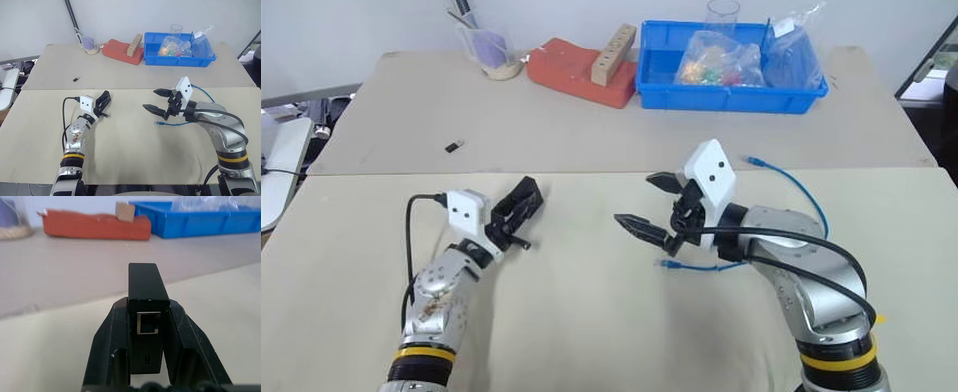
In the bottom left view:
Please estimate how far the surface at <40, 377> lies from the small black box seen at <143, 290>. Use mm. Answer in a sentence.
The real-world distance between the surface at <40, 377> and the small black box seen at <143, 290> is approximately 94 millimeters.
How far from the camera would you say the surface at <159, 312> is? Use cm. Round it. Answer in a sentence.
The depth of the surface at <159, 312> is 7 centimeters.
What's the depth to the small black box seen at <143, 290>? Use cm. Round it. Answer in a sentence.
The distance between the lens and the small black box seen at <143, 290> is 8 centimeters.
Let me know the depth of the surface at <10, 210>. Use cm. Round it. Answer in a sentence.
From where the picture was taken, the surface at <10, 210> is about 34 centimeters away.
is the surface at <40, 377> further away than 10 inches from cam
no
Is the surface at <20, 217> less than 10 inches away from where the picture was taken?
no
